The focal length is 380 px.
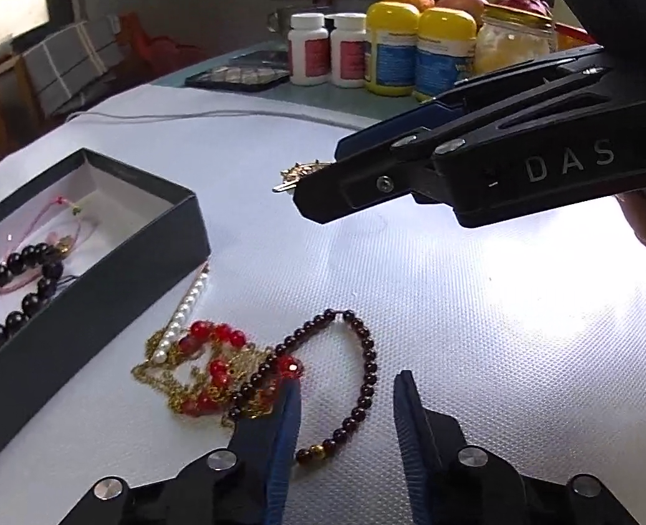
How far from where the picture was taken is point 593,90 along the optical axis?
0.067 metres

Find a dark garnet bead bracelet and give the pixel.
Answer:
(356,379)

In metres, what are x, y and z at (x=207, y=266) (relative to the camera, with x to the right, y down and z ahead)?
(-0.063, 0.002, 0.203)

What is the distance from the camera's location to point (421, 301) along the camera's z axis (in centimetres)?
17.8

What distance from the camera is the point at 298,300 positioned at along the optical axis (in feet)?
0.601

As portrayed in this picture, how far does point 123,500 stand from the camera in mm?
61

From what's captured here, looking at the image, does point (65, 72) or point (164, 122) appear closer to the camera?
point (164, 122)

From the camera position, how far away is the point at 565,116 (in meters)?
0.061

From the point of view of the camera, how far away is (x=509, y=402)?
13.5 cm

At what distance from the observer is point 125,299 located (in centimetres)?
16.8

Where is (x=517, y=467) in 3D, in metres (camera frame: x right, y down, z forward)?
(0.071, 0.075, 0.113)

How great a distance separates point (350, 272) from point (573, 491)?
0.150 m

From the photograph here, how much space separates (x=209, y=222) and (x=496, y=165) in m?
0.198

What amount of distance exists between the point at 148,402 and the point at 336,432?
0.266 feet

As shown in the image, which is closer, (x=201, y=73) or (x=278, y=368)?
(x=278, y=368)

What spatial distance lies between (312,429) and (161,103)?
46.5 cm

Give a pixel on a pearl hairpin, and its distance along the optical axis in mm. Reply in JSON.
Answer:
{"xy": [187, 309], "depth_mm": 176}

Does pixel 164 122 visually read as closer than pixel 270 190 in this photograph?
No

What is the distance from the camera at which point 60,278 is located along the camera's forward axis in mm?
194

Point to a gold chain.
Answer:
[204, 374]
